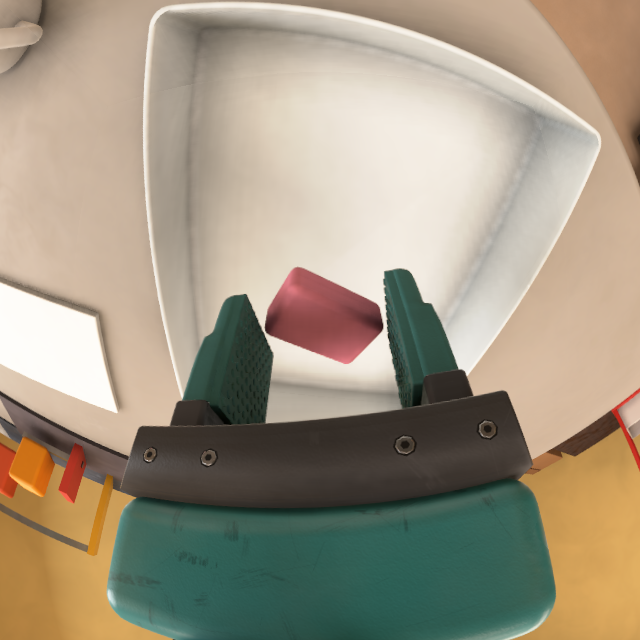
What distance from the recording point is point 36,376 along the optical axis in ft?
0.971

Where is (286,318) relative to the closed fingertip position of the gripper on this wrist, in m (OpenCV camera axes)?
(-0.014, 0.001, -0.007)

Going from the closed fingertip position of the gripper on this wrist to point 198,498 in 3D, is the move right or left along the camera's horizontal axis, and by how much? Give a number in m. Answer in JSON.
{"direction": "left", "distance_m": 0.027}

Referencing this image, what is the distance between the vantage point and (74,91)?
0.113 m

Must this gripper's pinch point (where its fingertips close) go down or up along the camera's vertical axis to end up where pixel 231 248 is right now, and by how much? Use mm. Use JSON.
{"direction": "up", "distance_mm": 45}

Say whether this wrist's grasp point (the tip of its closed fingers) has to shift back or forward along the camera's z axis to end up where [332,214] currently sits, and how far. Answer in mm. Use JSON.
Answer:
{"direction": "forward", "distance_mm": 47}

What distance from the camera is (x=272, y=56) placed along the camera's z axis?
116 mm

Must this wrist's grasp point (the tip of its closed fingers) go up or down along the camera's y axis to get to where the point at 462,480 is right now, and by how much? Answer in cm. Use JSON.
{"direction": "down", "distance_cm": 3.1}

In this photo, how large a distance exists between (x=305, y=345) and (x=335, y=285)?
0.029 m

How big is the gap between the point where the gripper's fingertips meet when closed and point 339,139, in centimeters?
9.6

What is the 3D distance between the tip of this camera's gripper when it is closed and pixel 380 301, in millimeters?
102

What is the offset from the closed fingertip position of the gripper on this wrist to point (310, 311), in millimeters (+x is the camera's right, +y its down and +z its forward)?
(-5, -2, -9)

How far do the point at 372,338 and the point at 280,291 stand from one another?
0.143ft

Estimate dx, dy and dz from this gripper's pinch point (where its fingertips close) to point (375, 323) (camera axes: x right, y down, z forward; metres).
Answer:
(0.022, 0.003, -0.003)

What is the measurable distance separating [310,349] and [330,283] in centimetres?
3.0

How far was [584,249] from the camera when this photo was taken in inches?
7.41

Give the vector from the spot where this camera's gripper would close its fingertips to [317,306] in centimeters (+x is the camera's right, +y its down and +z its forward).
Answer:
(-0.2, -0.4, -1.1)

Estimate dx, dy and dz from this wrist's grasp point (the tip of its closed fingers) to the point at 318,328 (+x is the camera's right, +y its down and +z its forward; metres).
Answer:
(-0.002, 0.005, -0.003)

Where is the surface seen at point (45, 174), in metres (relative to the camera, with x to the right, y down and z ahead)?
(-0.193, -0.102, 0.145)

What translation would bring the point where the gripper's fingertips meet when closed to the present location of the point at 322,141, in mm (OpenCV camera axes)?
(0, -93, 18)
